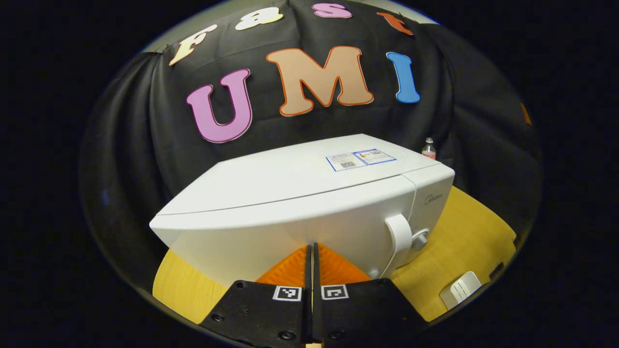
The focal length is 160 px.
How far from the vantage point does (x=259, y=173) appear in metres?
0.192

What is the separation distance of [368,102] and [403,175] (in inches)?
18.70

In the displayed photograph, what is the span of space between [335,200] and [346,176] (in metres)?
0.040

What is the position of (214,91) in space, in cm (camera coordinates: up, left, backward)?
(36.3, 35.0, -39.8)

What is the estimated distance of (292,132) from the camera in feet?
1.637

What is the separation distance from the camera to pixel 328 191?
12.5 centimetres

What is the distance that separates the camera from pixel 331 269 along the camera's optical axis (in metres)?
0.089

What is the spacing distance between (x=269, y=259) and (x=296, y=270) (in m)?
0.050

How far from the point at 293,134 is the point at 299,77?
23.2 cm

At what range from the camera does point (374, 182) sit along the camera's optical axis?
12.4 cm

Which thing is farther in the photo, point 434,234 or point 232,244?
point 434,234

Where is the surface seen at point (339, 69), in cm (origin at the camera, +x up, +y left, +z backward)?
(42.5, -10.3, -40.1)

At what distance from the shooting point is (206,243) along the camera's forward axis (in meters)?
0.112

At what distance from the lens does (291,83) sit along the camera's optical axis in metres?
0.414

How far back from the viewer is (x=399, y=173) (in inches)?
5.14

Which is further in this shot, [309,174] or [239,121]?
[239,121]

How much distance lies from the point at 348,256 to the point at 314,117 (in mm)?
474

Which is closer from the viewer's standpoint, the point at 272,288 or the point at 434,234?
the point at 272,288

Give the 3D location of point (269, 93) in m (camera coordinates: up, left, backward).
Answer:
(0.321, 0.135, -0.427)

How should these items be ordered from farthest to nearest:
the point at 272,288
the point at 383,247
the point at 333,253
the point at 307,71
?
the point at 307,71, the point at 383,247, the point at 333,253, the point at 272,288

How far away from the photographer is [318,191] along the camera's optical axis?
0.127 meters

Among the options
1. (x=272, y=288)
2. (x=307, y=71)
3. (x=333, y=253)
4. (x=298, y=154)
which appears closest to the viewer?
(x=272, y=288)

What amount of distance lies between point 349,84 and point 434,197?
49.9cm
